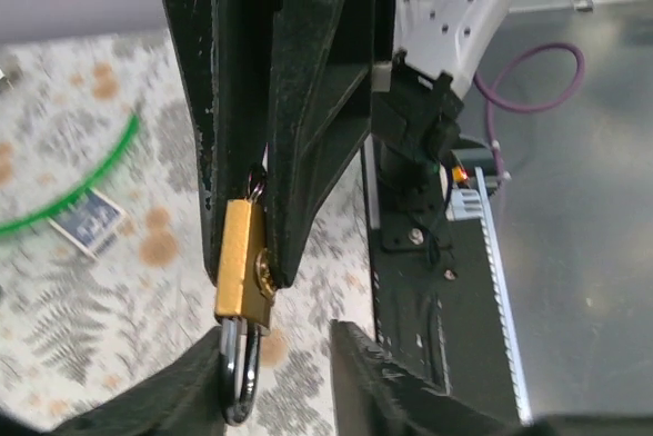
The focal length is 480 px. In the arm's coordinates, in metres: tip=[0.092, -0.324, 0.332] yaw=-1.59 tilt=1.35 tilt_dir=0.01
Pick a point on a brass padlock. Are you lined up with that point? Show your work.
Brass padlock: at (245, 284)
Going straight down, the gripper lands at: (285, 332)
Offset right in the image ≈ -0.006 m
Offset up in the image ≈ 0.001 m
Image right, in the arm's axes = (cos(yaw), sin(yaw)) = (cos(-1.59), sin(-1.59)) = (-0.019, -1.000)
Image up, in the arm's axes = (-sin(yaw), cos(yaw)) = (1.000, -0.019)
Move = offset right × image right + offset up × image up = -0.006 × (-0.019, -1.000) + 0.001 × (1.000, -0.019) = (0.001, 0.006) m
Goal = tip + move = (0.092, -0.324) + (0.001, 0.006) = (0.093, -0.318) m
Distance to move = √(0.001² + 0.006²) = 0.006 m
Lined up (within 0.02 m)? 0.006 < 0.02, so yes
